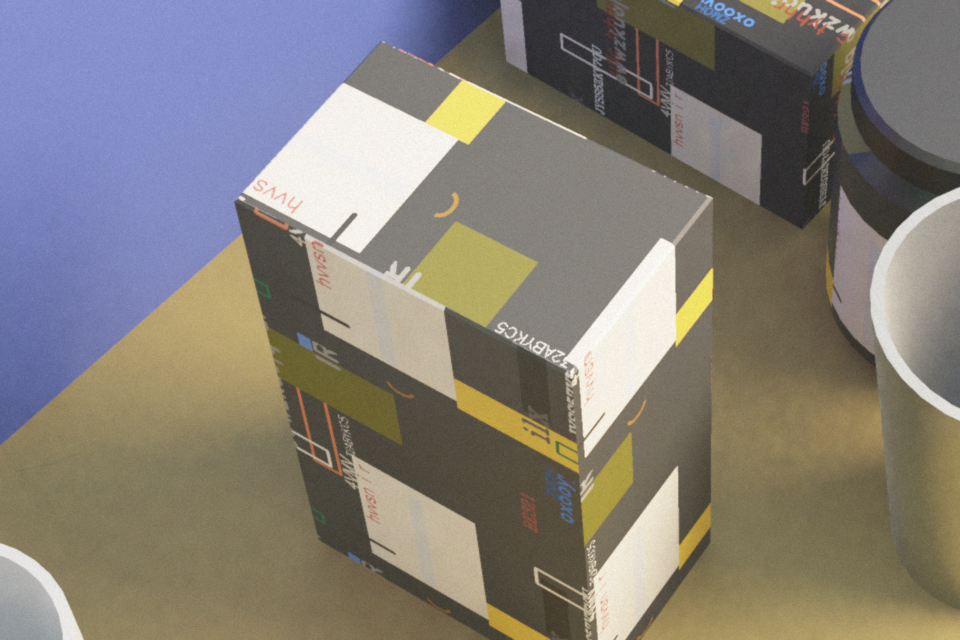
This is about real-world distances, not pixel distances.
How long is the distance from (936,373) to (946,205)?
0.212ft

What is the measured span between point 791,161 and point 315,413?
180mm

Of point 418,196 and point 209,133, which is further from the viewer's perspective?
point 209,133

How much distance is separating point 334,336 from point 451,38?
0.230 metres

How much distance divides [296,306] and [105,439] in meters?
0.152

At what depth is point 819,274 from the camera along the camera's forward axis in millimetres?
734

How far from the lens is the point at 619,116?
76.9 cm

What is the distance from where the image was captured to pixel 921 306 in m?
0.633

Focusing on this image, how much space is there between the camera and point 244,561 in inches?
27.17

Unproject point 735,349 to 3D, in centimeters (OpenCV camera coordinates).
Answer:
(7.6, 0.9, 72.0)

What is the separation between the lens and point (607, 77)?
75.8 cm

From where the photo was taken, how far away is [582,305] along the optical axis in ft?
1.771

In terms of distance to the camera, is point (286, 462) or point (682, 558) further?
point (286, 462)

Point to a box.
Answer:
(490, 353)

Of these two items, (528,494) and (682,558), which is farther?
(682,558)

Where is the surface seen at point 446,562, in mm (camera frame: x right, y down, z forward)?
(-9, 65, 647)

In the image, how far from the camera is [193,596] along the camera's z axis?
68.5cm

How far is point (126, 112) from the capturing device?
2.234 ft
